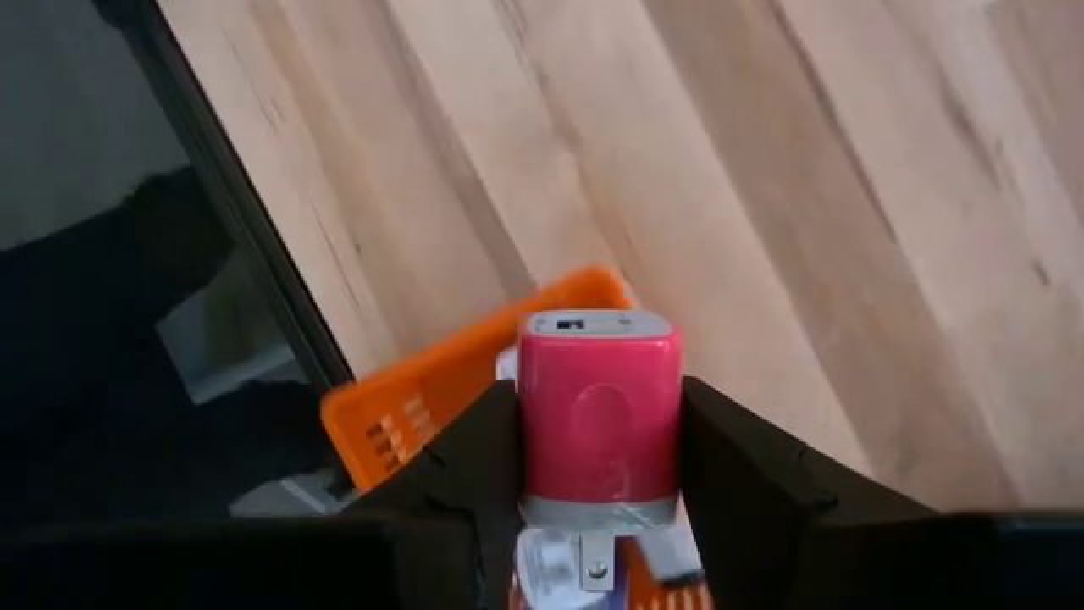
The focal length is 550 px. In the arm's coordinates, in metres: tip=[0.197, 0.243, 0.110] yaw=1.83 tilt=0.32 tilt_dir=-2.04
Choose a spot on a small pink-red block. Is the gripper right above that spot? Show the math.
Small pink-red block: at (597, 404)
Where the gripper would land: (609, 400)
Gap right in the image ≈ 0.001 m
Gap up in the image ≈ 0.006 m
Image right, in the arm's axes = (cos(yaw), sin(yaw)) = (cos(1.83), sin(1.83)) = (-0.256, 0.967)
Image up, in the arm's axes = (-sin(yaw), cos(yaw)) = (-0.967, -0.256)
Move = gap right · image right + gap up · image up = 0.001 · (-0.256, 0.967) + 0.006 · (-0.967, -0.256) = (-0.006, -0.001) m
Goal = tip + move = (0.197, 0.243) + (-0.006, -0.001) = (0.191, 0.242) m
Length of the move = √((-0.006)² + (-0.001)²) = 0.006 m
Lined up (within 0.02 m)? 0.006 < 0.02, so yes
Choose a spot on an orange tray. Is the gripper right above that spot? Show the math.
Orange tray: at (444, 393)
Where the gripper would land: (609, 400)
Gap right in the image ≈ -0.089 m
Gap up in the image ≈ -0.039 m
Image right, in the arm's axes = (cos(yaw), sin(yaw)) = (cos(1.83), sin(1.83)) = (-0.256, 0.967)
Image up, in the arm's axes = (-sin(yaw), cos(yaw)) = (-0.967, -0.256)
Move = gap right · image right + gap up · image up = -0.089 · (-0.256, 0.967) + (-0.039) · (-0.967, -0.256) = (0.060, -0.076) m
Goal = tip + move = (0.197, 0.243) + (0.060, -0.076) = (0.257, 0.167) m
Length of the move = √(0.060² + (-0.076)²) = 0.097 m
Lined up (within 0.02 m)? 0.097 ≥ 0.02, so no
